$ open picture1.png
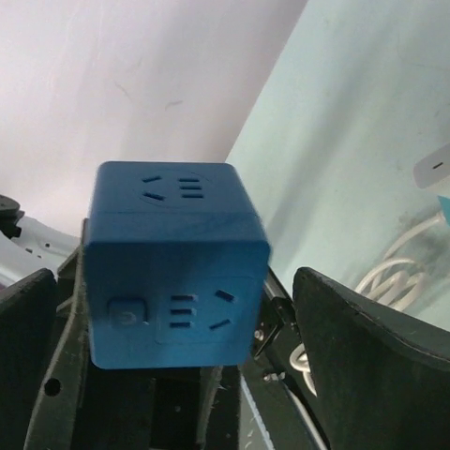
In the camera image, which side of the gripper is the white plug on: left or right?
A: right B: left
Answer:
A: right
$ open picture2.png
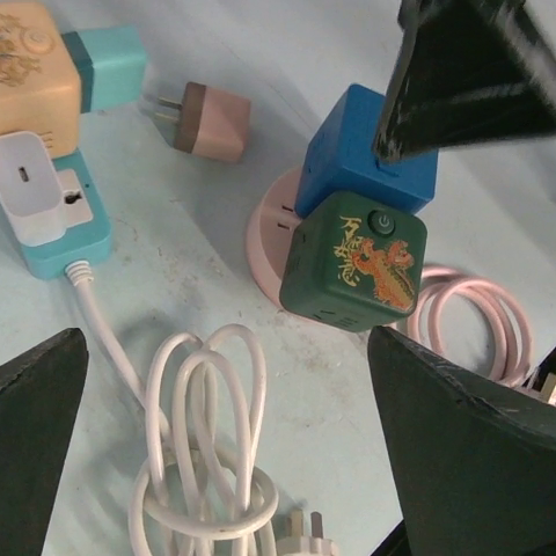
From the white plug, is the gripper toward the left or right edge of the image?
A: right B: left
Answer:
A: right
